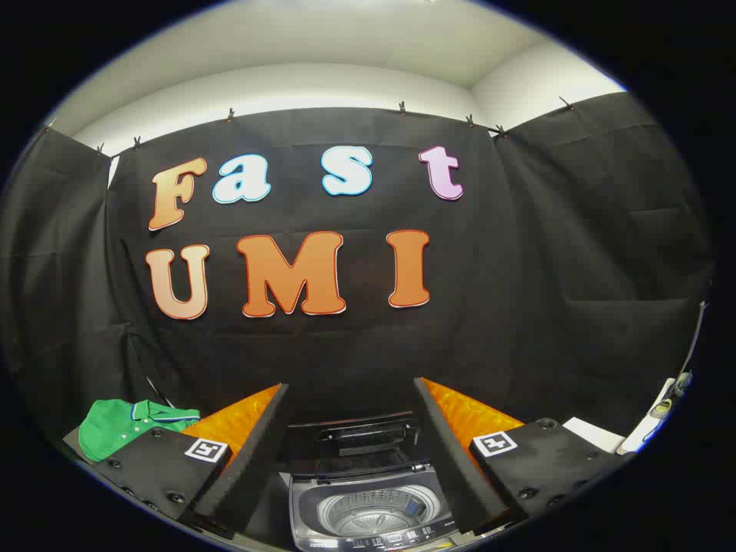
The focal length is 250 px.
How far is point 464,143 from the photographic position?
3.738 feet

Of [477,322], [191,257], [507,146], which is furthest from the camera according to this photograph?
[507,146]

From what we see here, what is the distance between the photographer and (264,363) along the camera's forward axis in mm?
875

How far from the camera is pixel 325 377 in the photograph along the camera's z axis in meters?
0.895

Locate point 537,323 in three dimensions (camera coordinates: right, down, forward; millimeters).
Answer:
(840, 256, 1013)

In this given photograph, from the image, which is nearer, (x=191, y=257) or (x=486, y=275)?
(x=191, y=257)

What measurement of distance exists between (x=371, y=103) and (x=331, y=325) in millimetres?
1372

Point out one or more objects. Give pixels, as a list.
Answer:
- lid (361,435)
- green shirt (131,426)
- washing machine (366,510)

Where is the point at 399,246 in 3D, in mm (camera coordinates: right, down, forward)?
(125, -132, 969)

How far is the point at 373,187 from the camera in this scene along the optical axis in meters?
0.984

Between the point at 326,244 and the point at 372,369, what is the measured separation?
57.7 centimetres

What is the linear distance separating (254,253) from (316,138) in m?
0.662

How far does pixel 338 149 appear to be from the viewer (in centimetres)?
97.9

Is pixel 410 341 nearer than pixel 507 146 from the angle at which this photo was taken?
Yes

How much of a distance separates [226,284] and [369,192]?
70.7 cm

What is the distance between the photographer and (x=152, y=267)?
2.668 feet

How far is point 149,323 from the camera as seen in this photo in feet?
2.760

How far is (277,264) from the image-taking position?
881 mm
